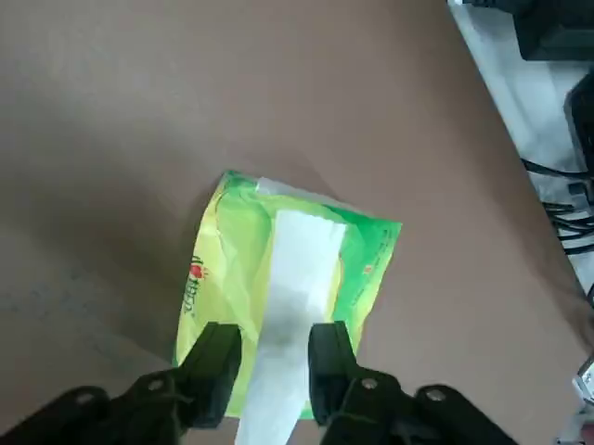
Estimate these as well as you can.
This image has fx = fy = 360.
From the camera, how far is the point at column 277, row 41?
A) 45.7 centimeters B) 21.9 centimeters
B
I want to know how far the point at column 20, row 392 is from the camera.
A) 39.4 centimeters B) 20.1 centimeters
B
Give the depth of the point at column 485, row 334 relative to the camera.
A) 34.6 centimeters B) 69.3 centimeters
A
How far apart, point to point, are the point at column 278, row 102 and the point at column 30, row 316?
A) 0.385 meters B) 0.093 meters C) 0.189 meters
C
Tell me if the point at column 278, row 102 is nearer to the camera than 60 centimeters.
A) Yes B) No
A
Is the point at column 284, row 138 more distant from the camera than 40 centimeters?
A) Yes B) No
B
